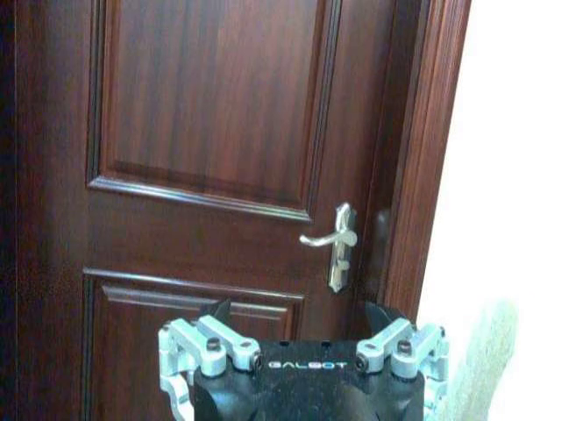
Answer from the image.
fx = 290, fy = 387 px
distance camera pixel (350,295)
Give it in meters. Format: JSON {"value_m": 0.621}
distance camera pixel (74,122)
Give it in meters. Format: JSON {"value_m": 0.517}
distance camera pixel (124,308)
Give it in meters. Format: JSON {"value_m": 0.569}
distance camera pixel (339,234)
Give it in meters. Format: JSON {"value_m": 0.565}
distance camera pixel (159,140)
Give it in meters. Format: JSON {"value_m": 0.543}
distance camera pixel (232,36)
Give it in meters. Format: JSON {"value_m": 0.538}
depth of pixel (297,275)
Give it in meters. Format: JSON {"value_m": 0.607}
